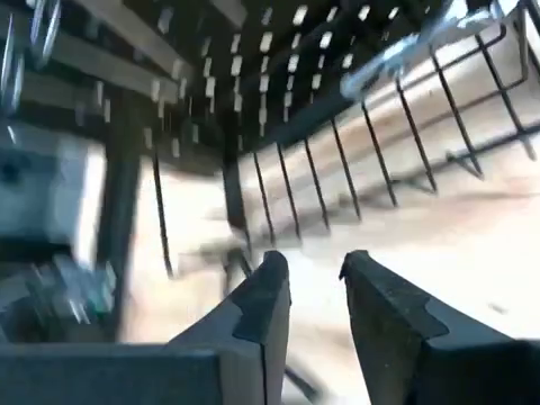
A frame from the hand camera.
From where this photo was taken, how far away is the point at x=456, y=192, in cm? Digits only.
23.0
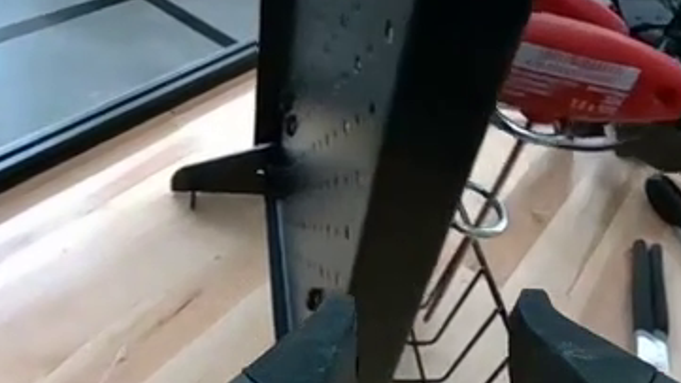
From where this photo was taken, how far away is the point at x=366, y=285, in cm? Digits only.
12.8
